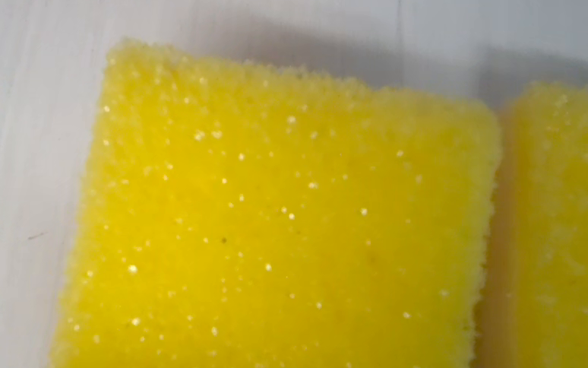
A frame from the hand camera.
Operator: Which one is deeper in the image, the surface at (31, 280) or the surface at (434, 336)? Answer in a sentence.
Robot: Ranking the surface at (434, 336) and the surface at (31, 280) by depth, the farther comes out as the surface at (31, 280).
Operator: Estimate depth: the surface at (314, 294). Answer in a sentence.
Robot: The estimated depth of the surface at (314, 294) from the camera is 8.1 cm.
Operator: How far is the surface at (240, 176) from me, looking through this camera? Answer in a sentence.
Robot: The depth at the surface at (240, 176) is 8.2 cm.
